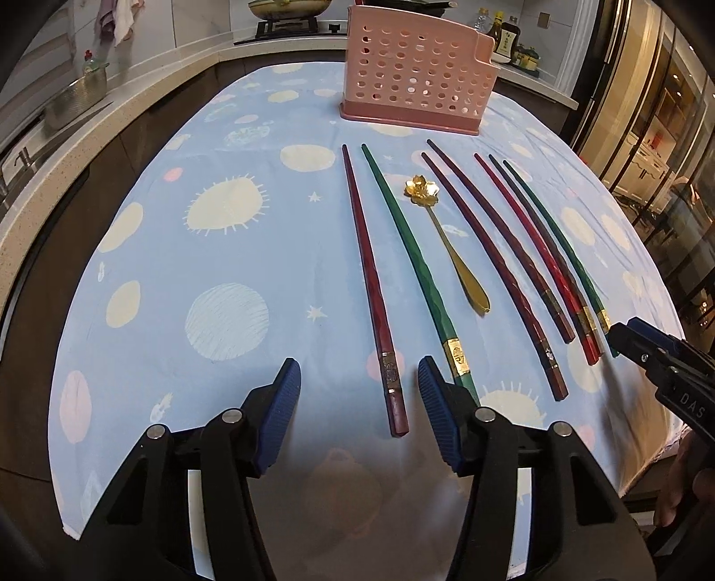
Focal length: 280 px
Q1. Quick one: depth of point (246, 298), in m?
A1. 0.144 m

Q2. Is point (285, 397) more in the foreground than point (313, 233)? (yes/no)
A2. Yes

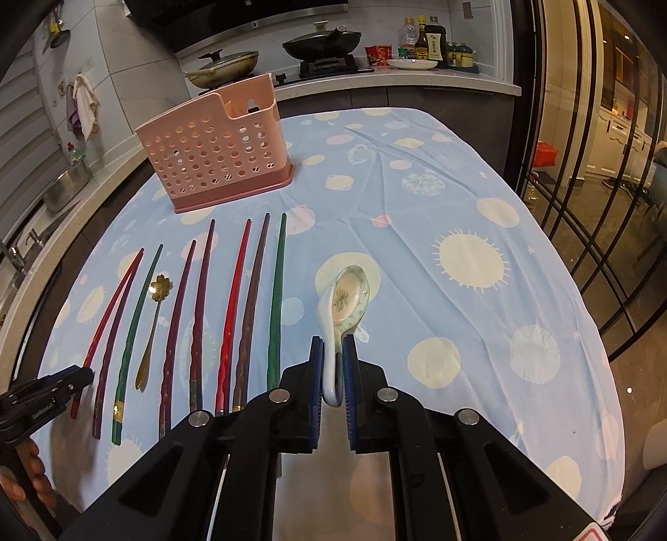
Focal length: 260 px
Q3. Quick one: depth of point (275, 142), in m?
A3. 0.282 m

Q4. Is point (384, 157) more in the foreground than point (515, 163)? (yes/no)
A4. Yes

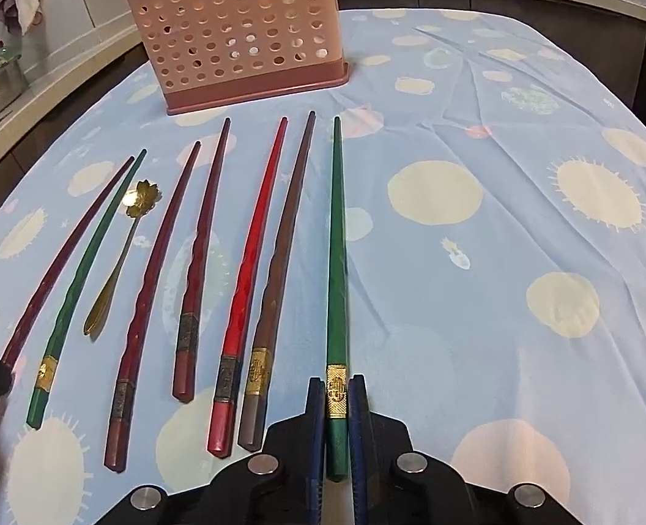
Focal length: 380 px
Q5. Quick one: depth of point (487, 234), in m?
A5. 0.171 m

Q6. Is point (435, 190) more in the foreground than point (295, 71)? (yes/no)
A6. Yes

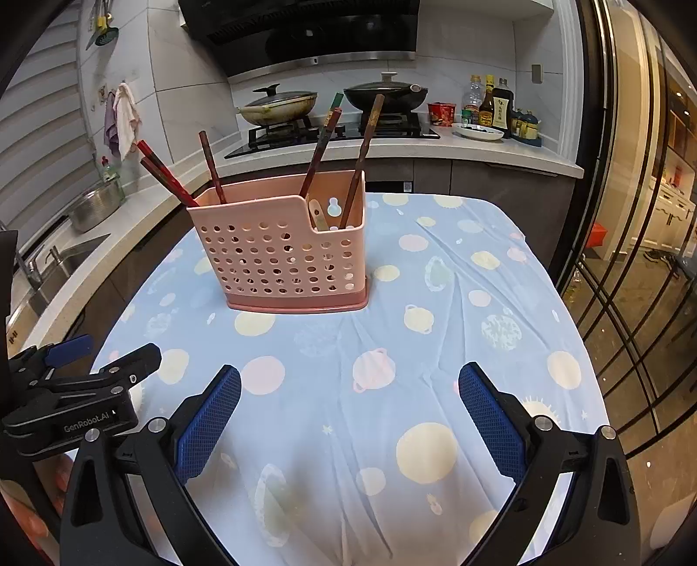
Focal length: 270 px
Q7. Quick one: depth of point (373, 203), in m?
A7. 0.504 m

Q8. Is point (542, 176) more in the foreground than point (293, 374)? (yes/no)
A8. No

